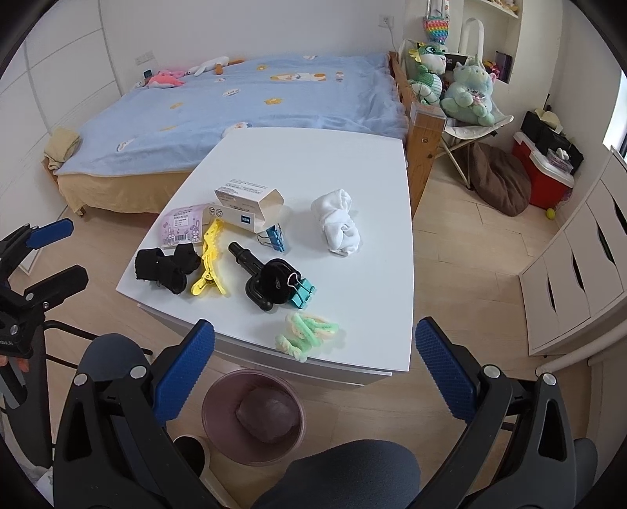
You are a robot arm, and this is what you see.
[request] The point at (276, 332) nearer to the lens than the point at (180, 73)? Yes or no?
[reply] yes
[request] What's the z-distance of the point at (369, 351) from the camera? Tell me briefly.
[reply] About 7.6 in from the camera.
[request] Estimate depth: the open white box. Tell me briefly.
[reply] 9.5 in or so.
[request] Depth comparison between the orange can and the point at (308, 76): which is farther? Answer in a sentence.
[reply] I don't see the orange can anywhere in the frame.
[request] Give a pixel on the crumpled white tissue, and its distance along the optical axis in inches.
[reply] (339, 225), 9.0 in
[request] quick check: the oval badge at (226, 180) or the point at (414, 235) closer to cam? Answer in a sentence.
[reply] This image doesn't seem to have an oval badge in it.
